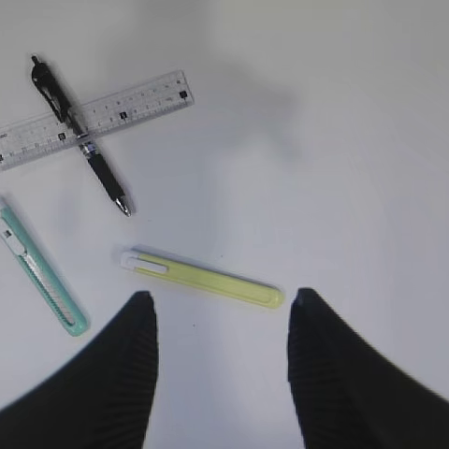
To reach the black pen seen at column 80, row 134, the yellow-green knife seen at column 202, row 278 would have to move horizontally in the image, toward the left.
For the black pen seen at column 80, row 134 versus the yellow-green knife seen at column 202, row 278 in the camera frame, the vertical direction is up.
